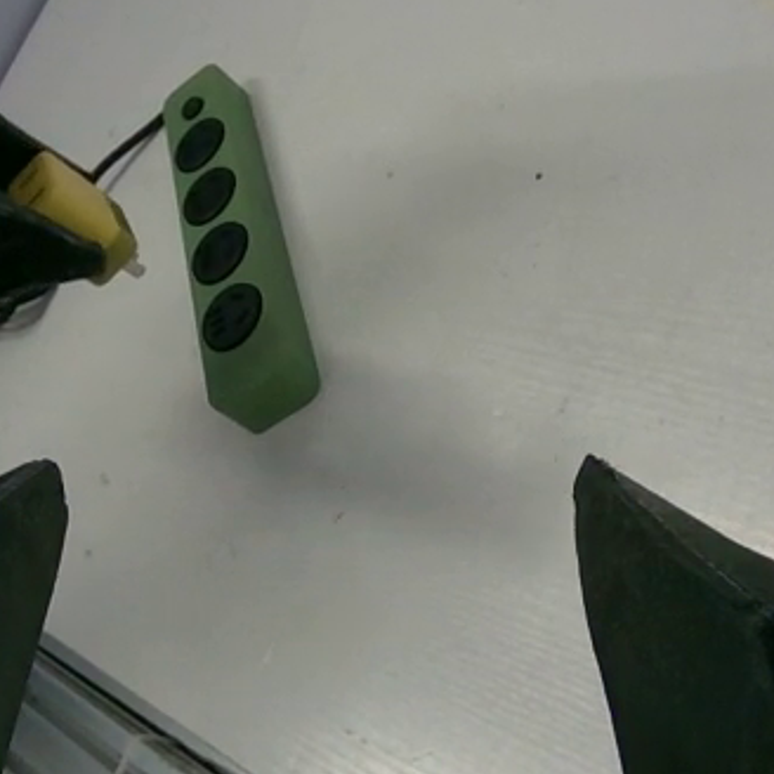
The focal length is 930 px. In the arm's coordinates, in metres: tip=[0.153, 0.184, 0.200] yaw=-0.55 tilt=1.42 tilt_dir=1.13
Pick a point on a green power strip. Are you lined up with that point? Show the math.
Green power strip: at (251, 324)
Going straight down, the gripper lands at: (700, 683)
Error right in the image ≈ -0.170 m
Error up in the image ≈ 0.176 m
Image right, in the arm's axes = (cos(yaw), sin(yaw)) = (cos(-0.55), sin(-0.55)) = (0.853, -0.523)
Image up, in the arm's axes = (-sin(yaw), cos(yaw)) = (0.523, 0.853)
Move = error right * image right + error up * image up = -0.170 * (0.853, -0.523) + 0.176 * (0.523, 0.853) = (-0.053, 0.239) m
Goal = tip + move = (0.153, 0.184) + (-0.053, 0.239) = (0.100, 0.423) m
Distance to move = sqrt((-0.053)^2 + 0.239^2) = 0.245 m
Lined up (within 0.02 m)? 0.245 >= 0.02, so no
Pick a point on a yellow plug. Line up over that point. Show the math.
Yellow plug: at (48, 187)
Going straight down, the gripper lands at: (700, 683)
Error right in the image ≈ -0.182 m
Error up in the image ≈ 0.188 m
Image right, in the arm's axes = (cos(yaw), sin(yaw)) = (cos(-0.55), sin(-0.55)) = (0.853, -0.523)
Image up, in the arm's axes = (-sin(yaw), cos(yaw)) = (0.523, 0.853)
Move = error right * image right + error up * image up = -0.182 * (0.853, -0.523) + 0.188 * (0.523, 0.853) = (-0.057, 0.256) m
Goal = tip + move = (0.153, 0.184) + (-0.057, 0.256) = (0.096, 0.440) m
Distance to move = sqrt((-0.057)^2 + 0.256^2) = 0.262 m
Lined up already (within 0.02 m)? 0.262 >= 0.02, so no
